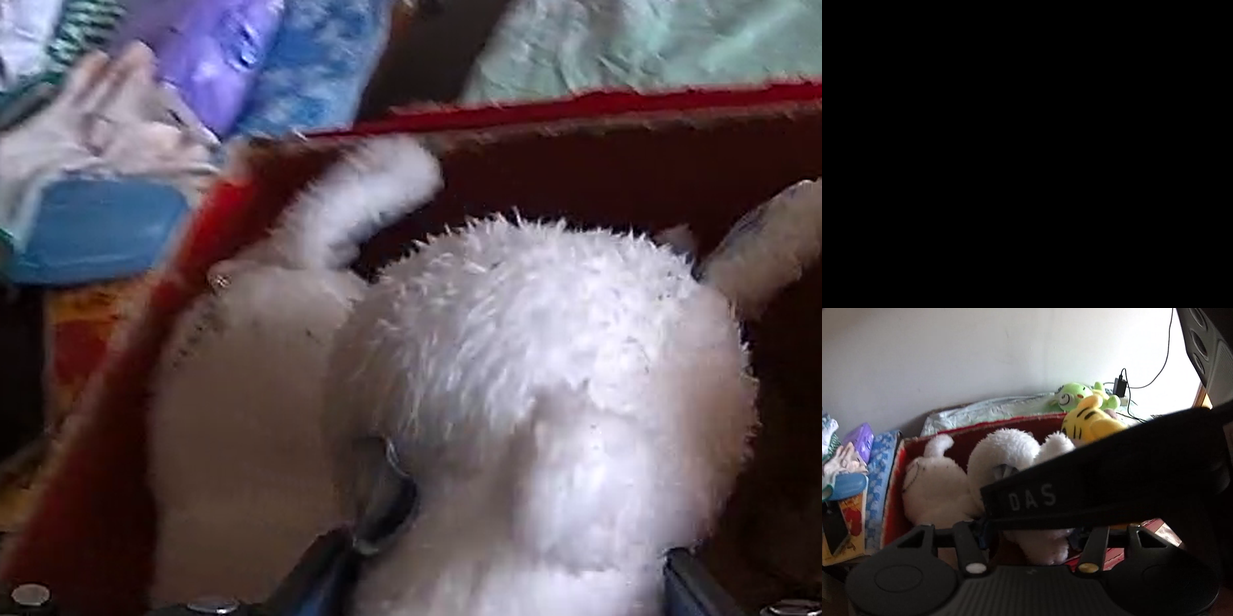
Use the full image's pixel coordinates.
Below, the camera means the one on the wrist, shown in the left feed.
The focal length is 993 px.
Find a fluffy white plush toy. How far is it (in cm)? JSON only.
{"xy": [548, 371], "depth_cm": 12.1}
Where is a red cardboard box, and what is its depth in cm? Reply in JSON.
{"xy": [639, 113], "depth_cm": 22.2}
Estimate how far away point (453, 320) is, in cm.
12.4
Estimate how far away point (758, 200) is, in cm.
22.5
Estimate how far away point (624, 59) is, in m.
0.447
